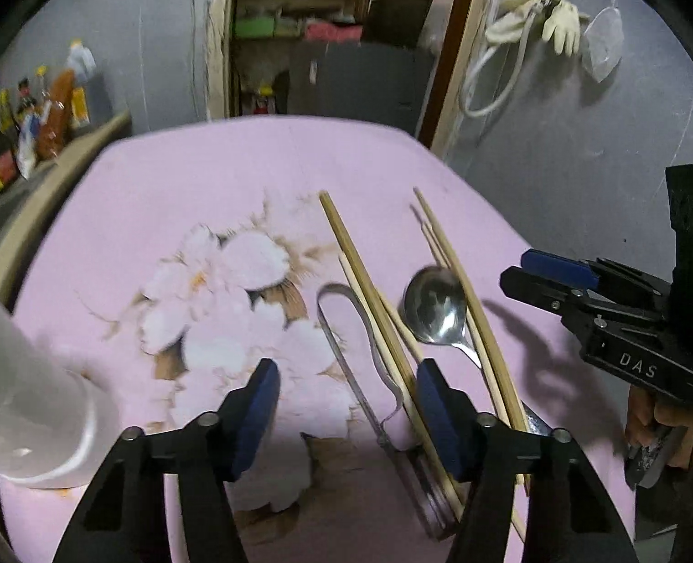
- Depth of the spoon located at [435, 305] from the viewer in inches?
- 5.7 inches
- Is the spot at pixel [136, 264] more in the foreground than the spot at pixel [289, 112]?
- Yes
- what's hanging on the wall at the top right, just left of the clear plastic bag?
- it's a pair of pale gloves.
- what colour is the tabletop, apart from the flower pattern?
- pale pink
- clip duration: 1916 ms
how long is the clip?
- 1916 ms
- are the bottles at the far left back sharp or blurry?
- a bit blurry
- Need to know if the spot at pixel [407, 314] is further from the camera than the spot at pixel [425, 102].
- No
